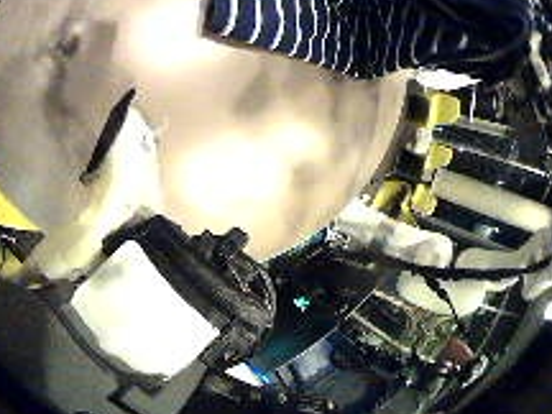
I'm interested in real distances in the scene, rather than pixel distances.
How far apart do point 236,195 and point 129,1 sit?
0.731ft

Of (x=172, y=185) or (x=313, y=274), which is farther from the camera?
(x=313, y=274)

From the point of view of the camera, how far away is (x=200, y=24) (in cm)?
10.4

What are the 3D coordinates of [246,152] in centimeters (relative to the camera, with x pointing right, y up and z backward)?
(-3.2, 5.9, -20.6)

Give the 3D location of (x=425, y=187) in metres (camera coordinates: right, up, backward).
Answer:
(2.539, 0.090, -2.921)

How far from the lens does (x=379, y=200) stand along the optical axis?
271.1 centimetres

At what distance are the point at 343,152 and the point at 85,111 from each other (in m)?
0.361

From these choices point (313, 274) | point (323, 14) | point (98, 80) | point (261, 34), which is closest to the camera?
point (98, 80)

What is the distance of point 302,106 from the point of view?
221 millimetres

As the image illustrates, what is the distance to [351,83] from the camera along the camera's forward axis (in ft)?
0.858

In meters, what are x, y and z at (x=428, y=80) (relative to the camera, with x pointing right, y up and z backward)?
(0.691, 0.458, -0.589)

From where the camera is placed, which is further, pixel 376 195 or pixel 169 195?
pixel 376 195

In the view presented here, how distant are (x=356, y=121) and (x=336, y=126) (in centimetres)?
6.7

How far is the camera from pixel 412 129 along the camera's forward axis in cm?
280.5

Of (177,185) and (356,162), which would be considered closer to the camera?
(177,185)

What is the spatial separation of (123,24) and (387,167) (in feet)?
10.090

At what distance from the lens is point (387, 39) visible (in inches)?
7.41

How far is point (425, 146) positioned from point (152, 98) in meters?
4.174

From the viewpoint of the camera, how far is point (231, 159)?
199 millimetres

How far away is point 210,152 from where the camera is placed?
0.180 meters

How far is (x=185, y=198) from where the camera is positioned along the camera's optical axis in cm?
19.1

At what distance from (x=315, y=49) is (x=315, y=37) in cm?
1.7

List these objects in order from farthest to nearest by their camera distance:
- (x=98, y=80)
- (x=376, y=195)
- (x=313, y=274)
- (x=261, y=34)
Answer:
(x=376, y=195), (x=313, y=274), (x=261, y=34), (x=98, y=80)
